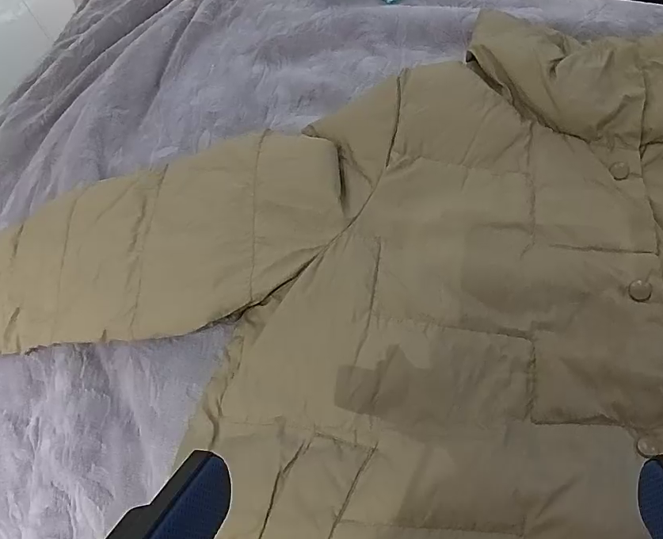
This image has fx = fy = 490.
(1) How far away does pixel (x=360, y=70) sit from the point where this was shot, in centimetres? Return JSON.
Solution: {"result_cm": 43.3}
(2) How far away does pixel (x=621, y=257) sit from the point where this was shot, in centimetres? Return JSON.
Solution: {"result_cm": 27.2}
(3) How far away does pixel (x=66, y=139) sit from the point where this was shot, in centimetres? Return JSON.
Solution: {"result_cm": 50.5}
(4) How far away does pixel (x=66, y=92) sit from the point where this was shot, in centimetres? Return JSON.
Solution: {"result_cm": 56.7}
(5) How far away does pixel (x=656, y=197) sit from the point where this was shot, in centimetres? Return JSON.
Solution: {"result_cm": 29.4}
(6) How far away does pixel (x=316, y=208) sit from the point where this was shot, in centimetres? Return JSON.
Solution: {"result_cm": 33.5}
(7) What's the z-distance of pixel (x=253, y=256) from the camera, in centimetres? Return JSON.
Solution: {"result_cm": 32.9}
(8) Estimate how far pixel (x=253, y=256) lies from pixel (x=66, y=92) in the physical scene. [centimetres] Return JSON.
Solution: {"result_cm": 45.6}
